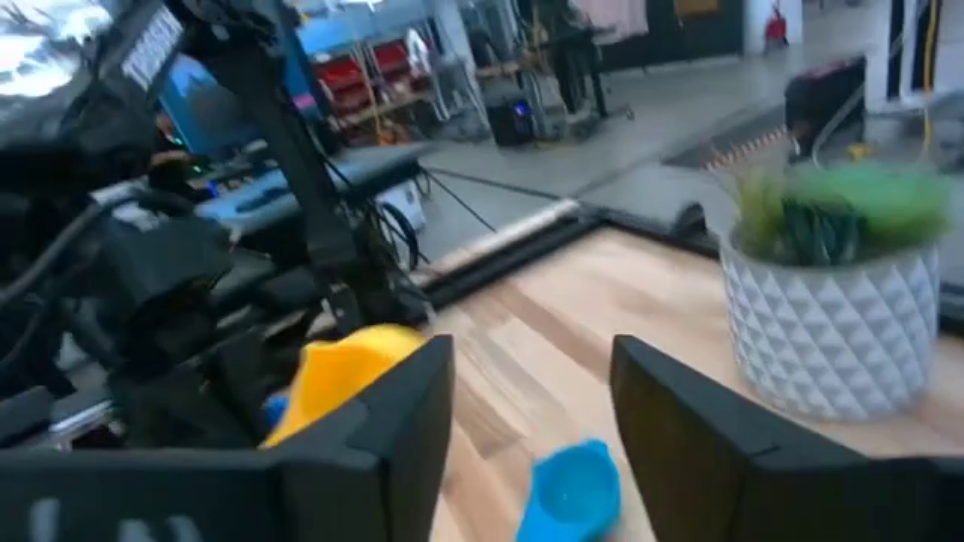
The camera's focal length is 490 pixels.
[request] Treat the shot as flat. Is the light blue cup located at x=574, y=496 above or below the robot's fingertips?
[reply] Below.
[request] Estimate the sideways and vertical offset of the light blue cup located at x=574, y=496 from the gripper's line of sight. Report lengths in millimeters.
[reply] right 49, then down 213
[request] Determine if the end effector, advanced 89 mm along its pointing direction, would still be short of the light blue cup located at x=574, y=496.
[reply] Yes.
